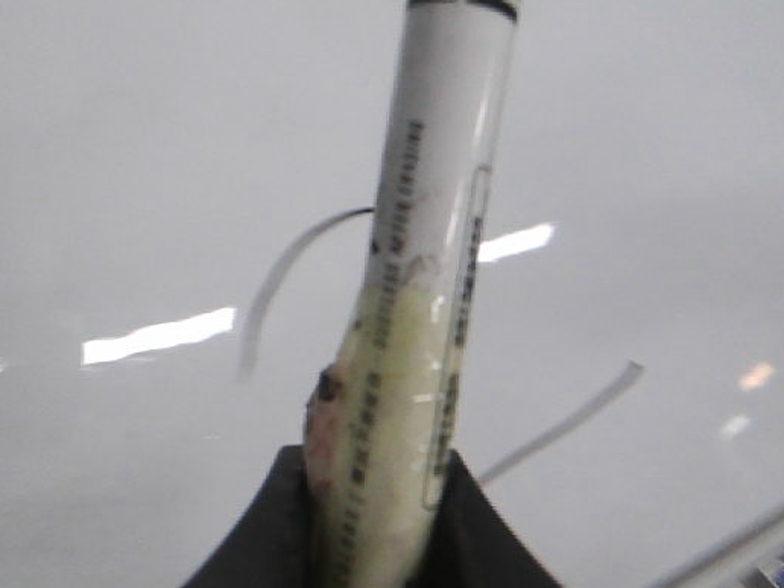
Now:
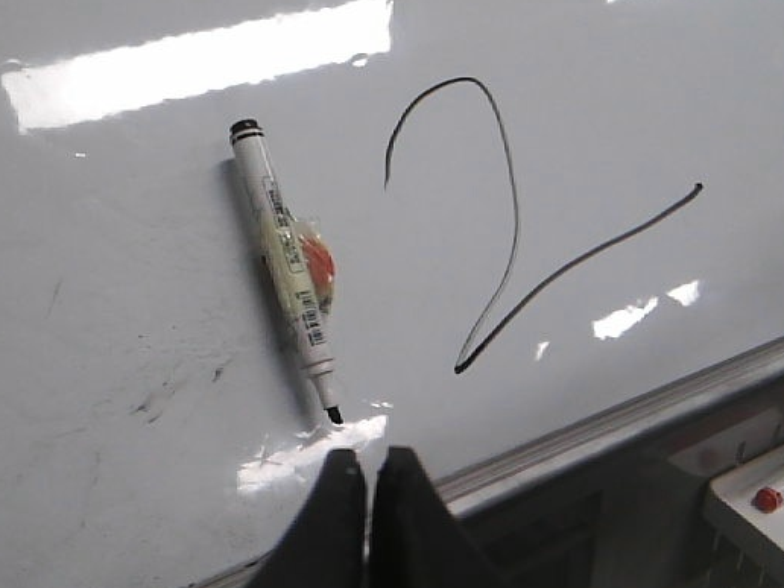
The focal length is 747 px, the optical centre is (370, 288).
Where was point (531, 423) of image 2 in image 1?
out of view
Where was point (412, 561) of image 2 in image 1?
on the gripper
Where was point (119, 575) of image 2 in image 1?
out of view
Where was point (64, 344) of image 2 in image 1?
out of view
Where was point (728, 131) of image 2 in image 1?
[676, 301]
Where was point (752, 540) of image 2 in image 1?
out of view
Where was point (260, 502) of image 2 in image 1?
out of view
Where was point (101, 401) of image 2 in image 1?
out of view
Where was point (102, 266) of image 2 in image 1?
out of view
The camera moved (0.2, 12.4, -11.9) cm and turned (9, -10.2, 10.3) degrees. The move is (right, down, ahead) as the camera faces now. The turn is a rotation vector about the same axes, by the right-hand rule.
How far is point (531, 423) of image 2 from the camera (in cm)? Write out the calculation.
Same point in image 1: out of view, so can't triangulate
Estimated depth ≈ 35.9 cm
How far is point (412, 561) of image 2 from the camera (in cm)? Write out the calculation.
Same point in image 1: it moves with the camera, so can't triangulate
Estimated depth ≈ 8.2 cm
